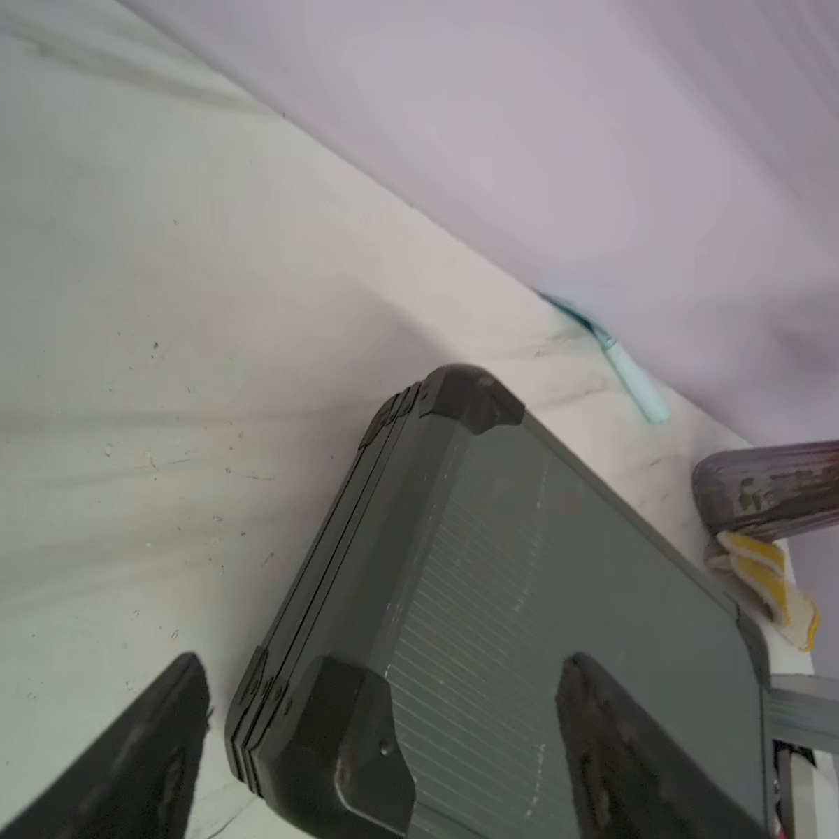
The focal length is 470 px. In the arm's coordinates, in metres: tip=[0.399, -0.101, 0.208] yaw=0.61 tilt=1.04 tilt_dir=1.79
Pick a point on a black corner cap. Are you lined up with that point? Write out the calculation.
Black corner cap: pixel (342, 719)
Spot straight below the gripper: (194, 669)
Error right in the picture ≈ 0.034 m
Error up in the picture ≈ -0.015 m
Picture right, in the arm's axes = (cos(yaw), sin(yaw)) = (cos(0.61), sin(0.61)) = (0.820, 0.573)
Picture up, in the arm's axes = (-sin(yaw), cos(yaw)) = (-0.573, 0.820)
Move = error right × picture right + error up × picture up = 0.034 × (0.820, 0.573) + (-0.015) × (-0.573, 0.820) = (0.036, 0.007) m
New position = tip + move = (0.399, -0.101) + (0.036, 0.007) = (0.435, -0.094) m
Distance to move = √(0.036² + 0.007²) = 0.037 m
Lined up (within 0.02 m)? 0.037 ≥ 0.02, so no
